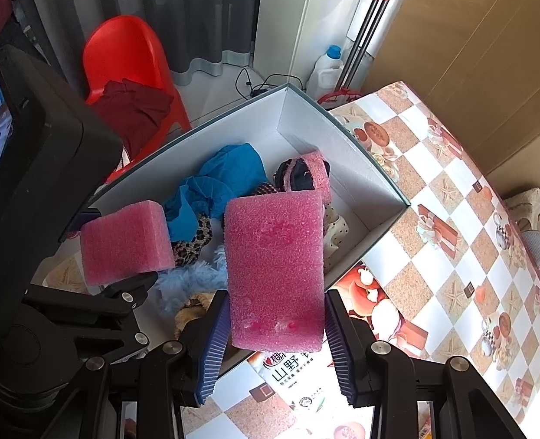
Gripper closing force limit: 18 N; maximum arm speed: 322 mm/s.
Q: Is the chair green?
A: No, the chair is red.
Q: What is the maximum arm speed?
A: 322 mm/s
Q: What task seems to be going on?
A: A gripper seems to be moving a folded pink cloth into or out of a box of fabric items.
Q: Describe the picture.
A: A black gripper holds a folded pink cloth over a white box of assorted fabrics on a table with a checkered, seashell-patterned cover, with a red chair in the background.
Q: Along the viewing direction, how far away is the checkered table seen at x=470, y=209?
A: The distance from the camera to the checkered table seen at x=470, y=209 comes out to 385 mm.
